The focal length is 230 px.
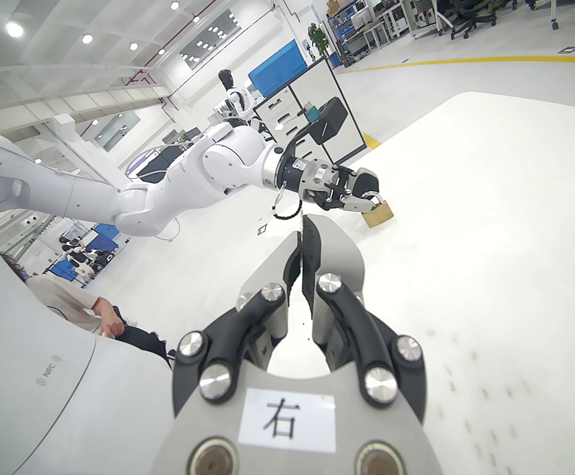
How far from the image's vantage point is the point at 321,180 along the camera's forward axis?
0.345 meters

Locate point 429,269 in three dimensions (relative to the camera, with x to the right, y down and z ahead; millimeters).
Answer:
(175, 39, 270)

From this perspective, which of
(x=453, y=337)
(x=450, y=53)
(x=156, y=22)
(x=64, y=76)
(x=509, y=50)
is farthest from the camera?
(x=156, y=22)

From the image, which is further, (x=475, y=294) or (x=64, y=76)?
(x=64, y=76)

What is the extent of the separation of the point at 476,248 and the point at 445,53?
4.071 metres

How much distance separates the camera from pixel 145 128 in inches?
214.35

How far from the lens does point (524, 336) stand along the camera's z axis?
17.6cm

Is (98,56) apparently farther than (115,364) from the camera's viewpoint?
Yes

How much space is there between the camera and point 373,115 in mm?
2700

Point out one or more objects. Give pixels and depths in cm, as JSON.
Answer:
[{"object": "padlock", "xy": [377, 212], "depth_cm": 36.1}]

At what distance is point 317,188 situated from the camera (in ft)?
1.120

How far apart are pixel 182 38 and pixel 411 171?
7.131 m

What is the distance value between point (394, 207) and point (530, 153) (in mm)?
191

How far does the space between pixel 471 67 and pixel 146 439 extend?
352.0 cm

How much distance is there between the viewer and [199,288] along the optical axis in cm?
221.1

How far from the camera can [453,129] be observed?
1.355 feet

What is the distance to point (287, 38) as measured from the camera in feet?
16.914

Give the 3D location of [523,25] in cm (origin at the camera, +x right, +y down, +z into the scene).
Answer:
(276.1, -247.8, 213.1)
